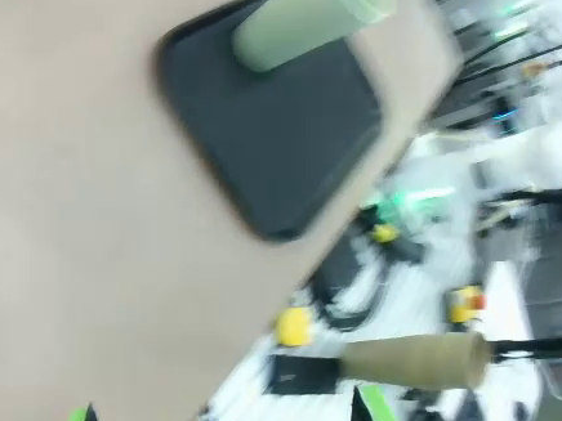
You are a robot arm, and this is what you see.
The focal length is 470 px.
Q1. What's the range from the camera to the surface at (183, 301)?
1. 416 mm
2. 679 mm
3. 255 mm
A1. 1. 416 mm

Q2. Please report the distance between the lens and the surface at (333, 377).
1. 457 mm
2. 738 mm
3. 1192 mm
4. 283 mm
A2. 2. 738 mm

Q3. The surface at (237, 92) vs the surface at (526, 140), which is nearer the lens?
1. the surface at (526, 140)
2. the surface at (237, 92)
A3. 2. the surface at (237, 92)

